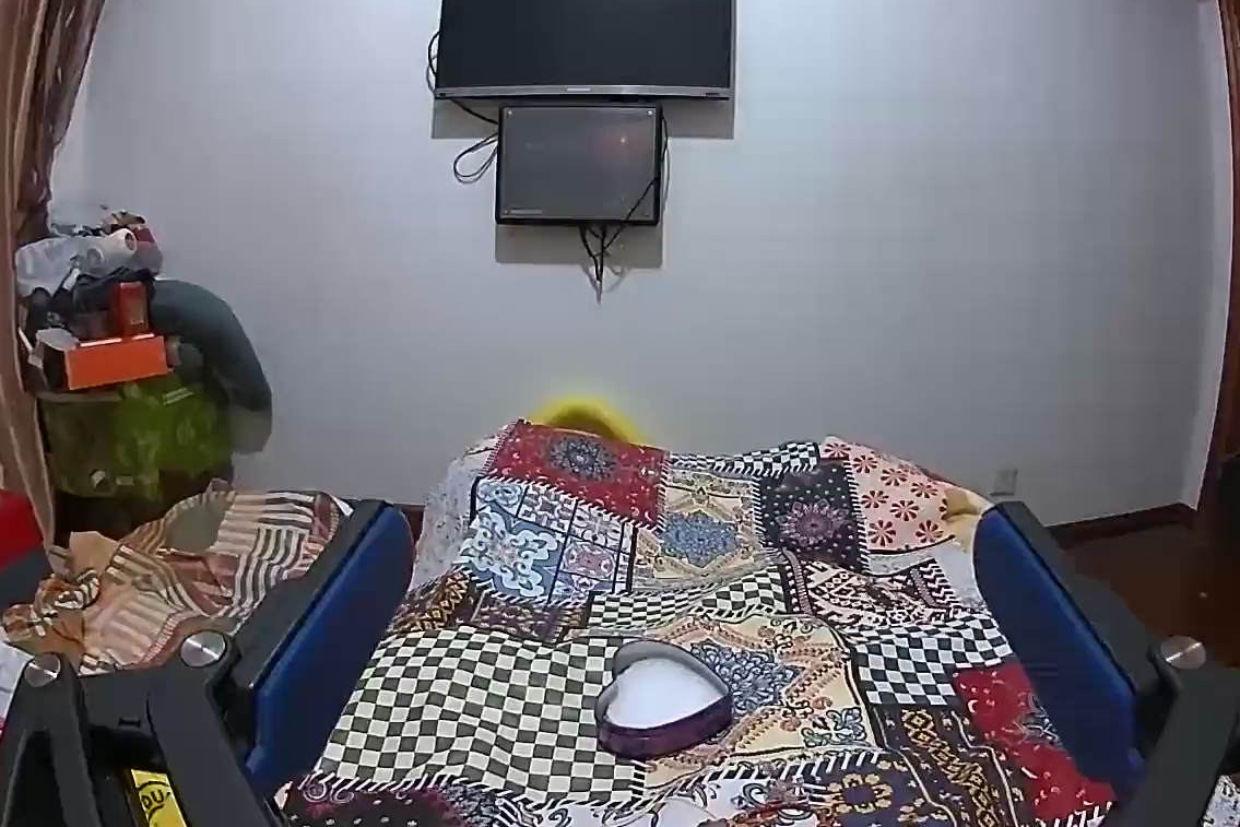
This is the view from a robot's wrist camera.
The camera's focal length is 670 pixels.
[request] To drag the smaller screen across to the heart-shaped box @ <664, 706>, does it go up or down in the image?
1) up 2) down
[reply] 2) down
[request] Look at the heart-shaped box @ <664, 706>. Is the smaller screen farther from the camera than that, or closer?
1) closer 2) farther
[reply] 2) farther
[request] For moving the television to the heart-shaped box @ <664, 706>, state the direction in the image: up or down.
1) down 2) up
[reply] 1) down
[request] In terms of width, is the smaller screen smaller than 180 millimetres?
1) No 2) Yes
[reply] 1) No
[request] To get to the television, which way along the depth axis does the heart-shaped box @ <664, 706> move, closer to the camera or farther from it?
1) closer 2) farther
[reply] 2) farther
